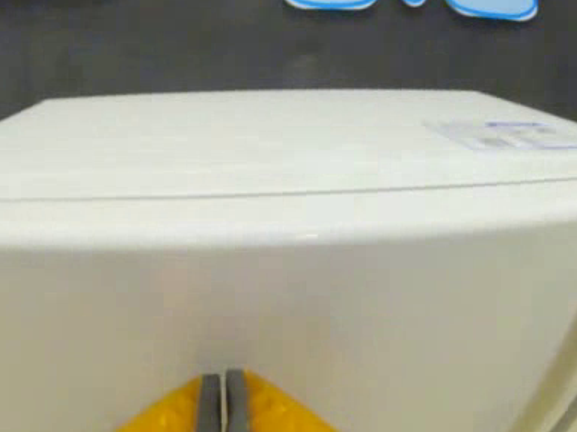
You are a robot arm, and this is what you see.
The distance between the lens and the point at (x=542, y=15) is 21 inches.
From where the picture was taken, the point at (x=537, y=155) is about 8 inches away.
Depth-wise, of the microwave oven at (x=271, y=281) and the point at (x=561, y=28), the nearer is the microwave oven at (x=271, y=281).
